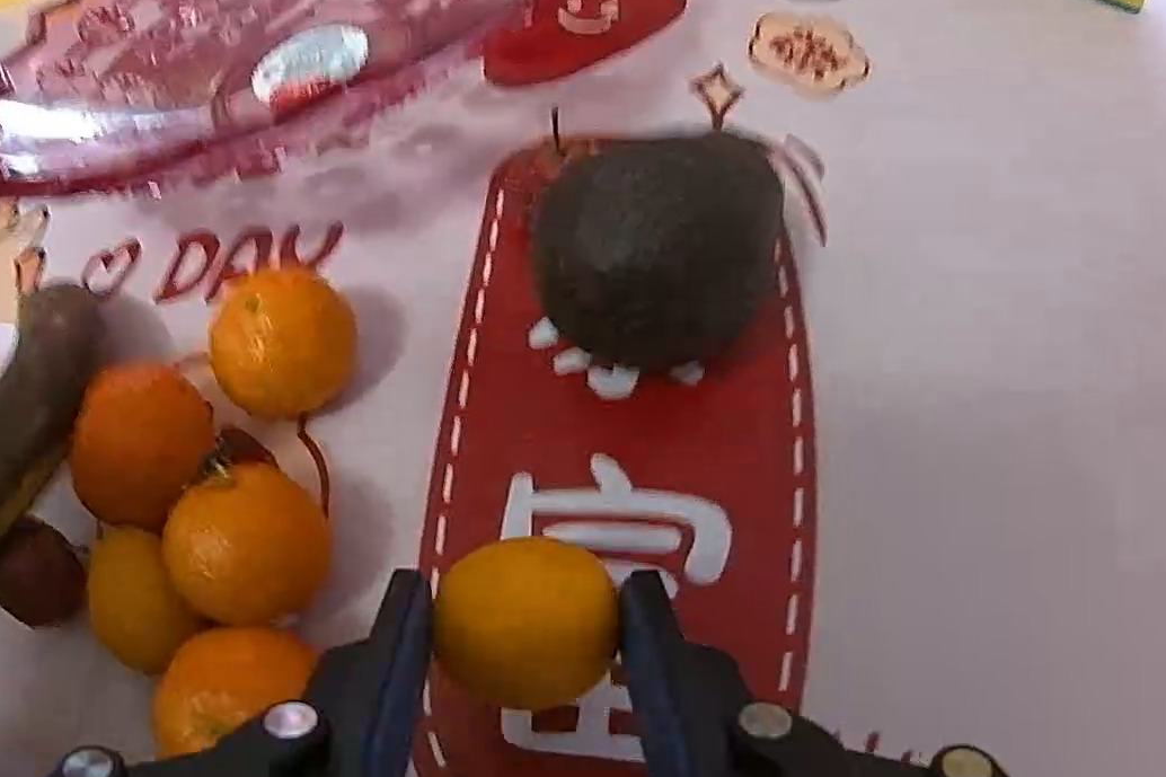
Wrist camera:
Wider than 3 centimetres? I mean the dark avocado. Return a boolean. true
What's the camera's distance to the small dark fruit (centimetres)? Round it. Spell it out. fifteen centimetres
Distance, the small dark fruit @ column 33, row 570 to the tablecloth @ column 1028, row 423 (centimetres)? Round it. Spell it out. twenty-eight centimetres
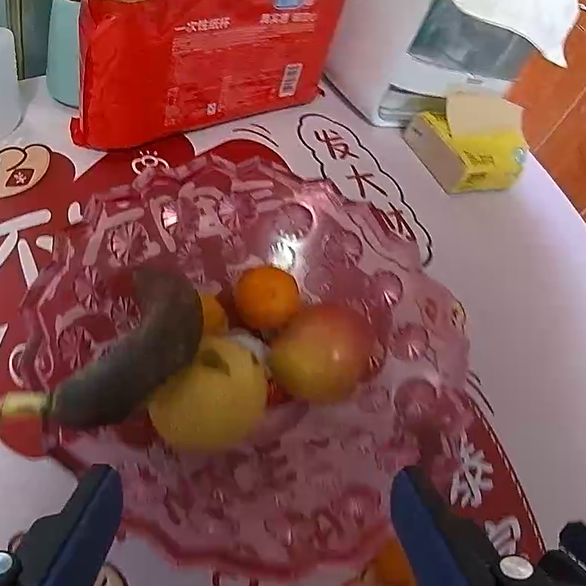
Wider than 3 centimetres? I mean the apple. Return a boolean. true
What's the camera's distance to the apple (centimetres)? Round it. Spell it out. twenty-seven centimetres
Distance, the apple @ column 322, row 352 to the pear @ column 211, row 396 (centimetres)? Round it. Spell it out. eight centimetres
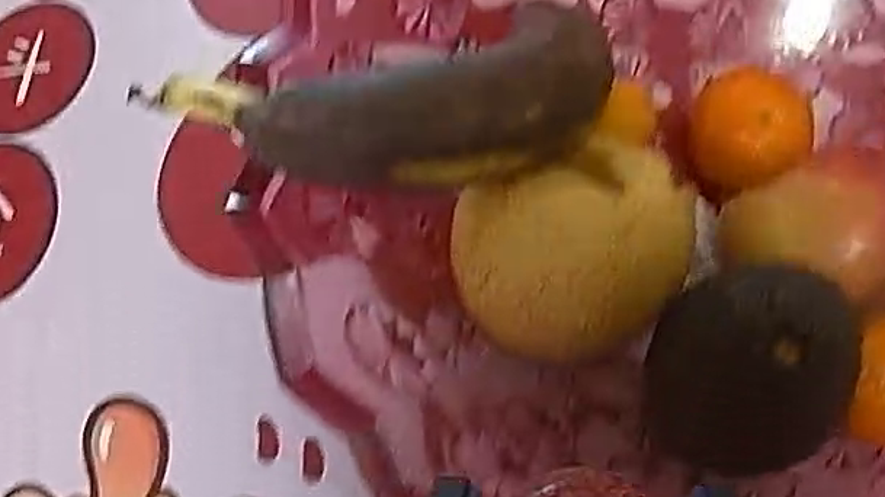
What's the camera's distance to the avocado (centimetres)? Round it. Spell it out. twenty centimetres
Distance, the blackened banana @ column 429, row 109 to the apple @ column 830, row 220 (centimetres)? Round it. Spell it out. twelve centimetres
